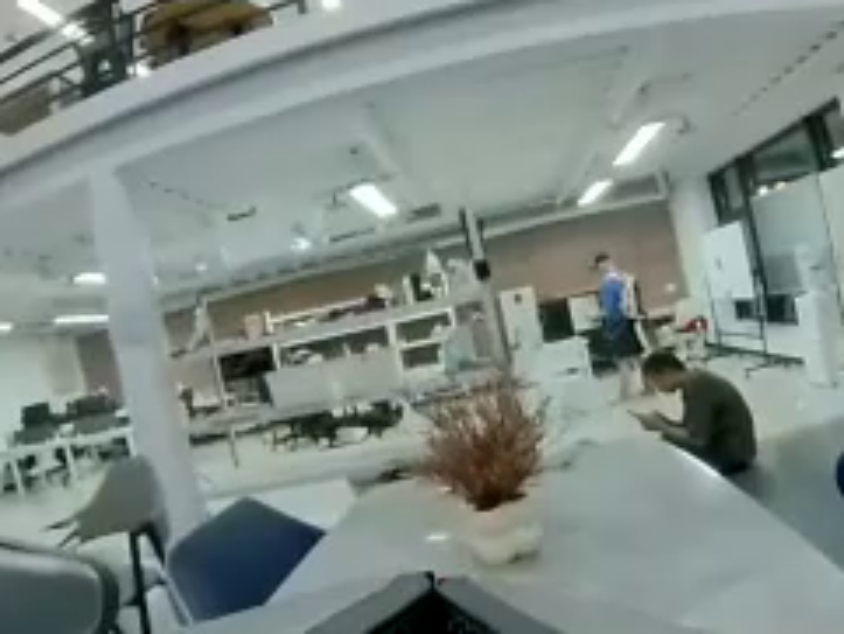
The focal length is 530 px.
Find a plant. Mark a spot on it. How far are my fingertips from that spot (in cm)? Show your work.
Where the fingertips would meet: at (403, 573), depth ≈ 10.7 cm
Plant: at (488, 439), depth ≈ 64.1 cm
Ahead = object depth - fingertip depth = 64.1 - 10.7 = 53.4 cm
Right of the fingertips ≈ 7.2 cm
Down from the fingertips ≈ 8.9 cm
Straight-line distance = √(ahead² + right² + down²) = √(53.4² + 7.2² + 8.9²) = 54.6 cm
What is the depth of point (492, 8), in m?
2.54
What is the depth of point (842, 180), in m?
3.27
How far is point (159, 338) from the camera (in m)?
2.90
